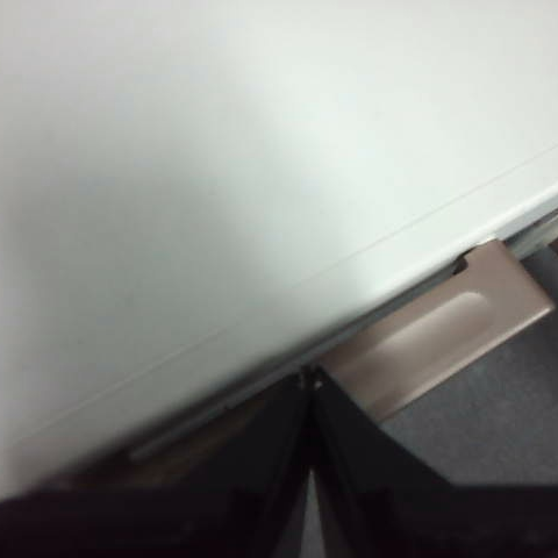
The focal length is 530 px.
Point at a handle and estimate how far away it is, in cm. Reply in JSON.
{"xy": [440, 344], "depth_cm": 14.4}
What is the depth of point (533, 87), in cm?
16.1
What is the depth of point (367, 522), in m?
0.067
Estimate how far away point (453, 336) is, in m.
0.145
